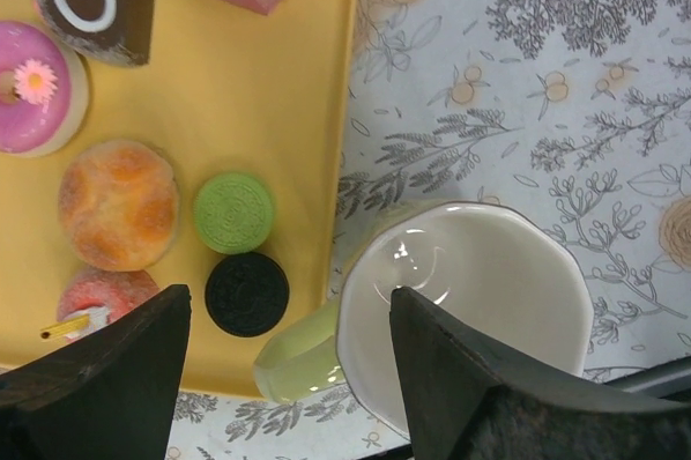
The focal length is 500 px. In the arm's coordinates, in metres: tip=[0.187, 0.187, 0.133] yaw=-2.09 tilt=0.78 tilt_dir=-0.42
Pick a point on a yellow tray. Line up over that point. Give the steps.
Yellow tray: at (235, 99)
Where the gripper would land: (316, 248)
Offset right in the picture ≈ -0.043 m
Offset up in the picture ≈ 0.079 m
Picture right, in the arm's axes = (cos(yaw), sin(yaw)) = (cos(-2.09), sin(-2.09)) = (-0.496, -0.868)
Picture up, in the arm's axes = (-sin(yaw), cos(yaw)) = (0.868, -0.496)
Move = offset right · picture right + offset up · picture up = -0.043 · (-0.496, -0.868) + 0.079 · (0.868, -0.496) = (0.090, -0.002) m
New position = tip + move = (0.187, 0.187) + (0.090, -0.002) = (0.277, 0.185) m
Length of the move = √(0.090² + (-0.002)²) = 0.090 m
Lined up before moving (within 0.02 m)? 0.090 ≥ 0.02, so no
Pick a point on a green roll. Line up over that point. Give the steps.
Green roll: at (235, 203)
Where the gripper would land: (316, 248)
Offset right in the picture ≈ -0.043 m
Offset up in the picture ≈ 0.024 m
Picture right, in the arm's axes = (cos(yaw), sin(yaw)) = (cos(-2.09), sin(-2.09)) = (-0.496, -0.868)
Picture up, in the arm's axes = (-sin(yaw), cos(yaw)) = (0.868, -0.496)
Move = offset right · picture right + offset up · picture up = -0.043 · (-0.496, -0.868) + 0.024 · (0.868, -0.496) = (0.042, 0.025) m
New position = tip + move = (0.187, 0.187) + (0.042, 0.025) = (0.229, 0.212) m
Length of the move = √(0.042² + 0.025²) = 0.049 m
Lined up before moving (within 0.02 m)? 0.049 ≥ 0.02, so no
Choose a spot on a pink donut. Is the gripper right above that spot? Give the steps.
Pink donut: at (23, 127)
Where the gripper would land: (316, 248)
Offset right in the picture ≈ -0.143 m
Offset up in the picture ≈ 0.063 m
Picture right, in the arm's axes = (cos(yaw), sin(yaw)) = (cos(-2.09), sin(-2.09)) = (-0.496, -0.868)
Picture up, in the arm's axes = (-sin(yaw), cos(yaw)) = (0.868, -0.496)
Move = offset right · picture right + offset up · picture up = -0.143 · (-0.496, -0.868) + 0.063 · (0.868, -0.496) = (0.126, 0.093) m
New position = tip + move = (0.187, 0.187) + (0.126, 0.093) = (0.313, 0.280) m
Length of the move = √(0.126² + 0.093²) = 0.157 m
Lined up (within 0.02 m)? 0.157 ≥ 0.02, so no
